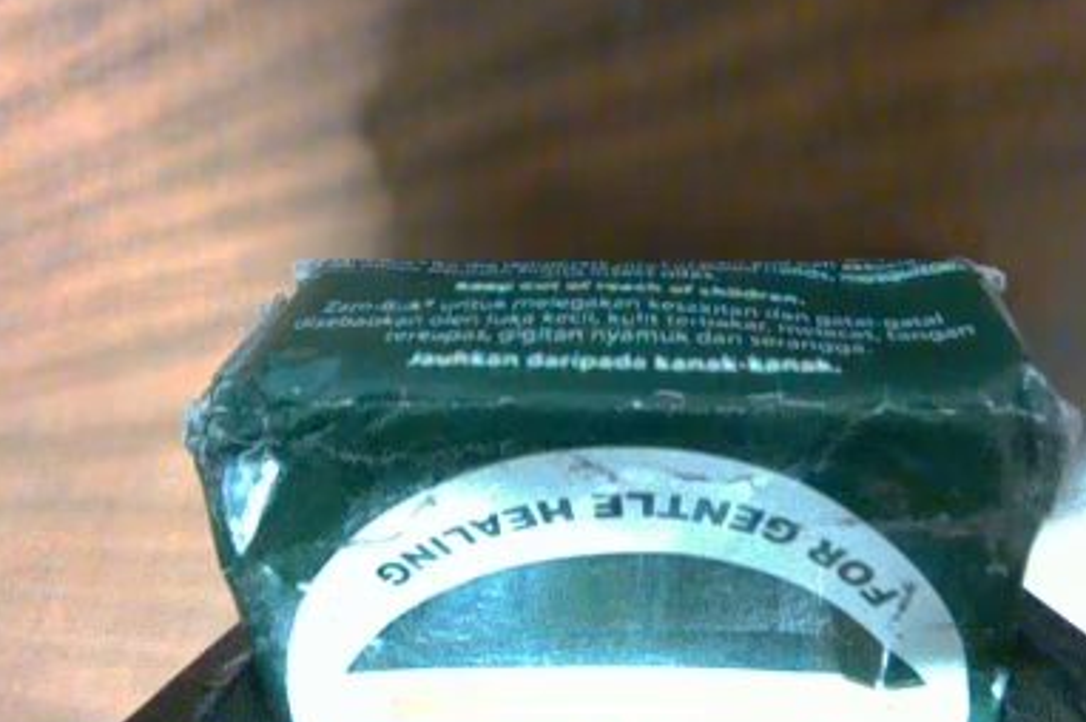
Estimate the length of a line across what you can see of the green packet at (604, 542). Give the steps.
Real size ≈ 5.6 cm
Endpoints: (217, 542), (1030, 542)
Size in the image = 1030 - 217 = 813 px
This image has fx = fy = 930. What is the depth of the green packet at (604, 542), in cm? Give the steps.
Depth = focal length * real size / size in the image = 930 * 5.6 / 813 = 6.4 cm
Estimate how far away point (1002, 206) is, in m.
0.077
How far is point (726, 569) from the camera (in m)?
0.063
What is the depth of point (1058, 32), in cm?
6.9
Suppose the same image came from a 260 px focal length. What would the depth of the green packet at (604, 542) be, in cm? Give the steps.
Depth = focal length * real size / size in the image = 260 * 5.6 / 813 = 1.8 cm
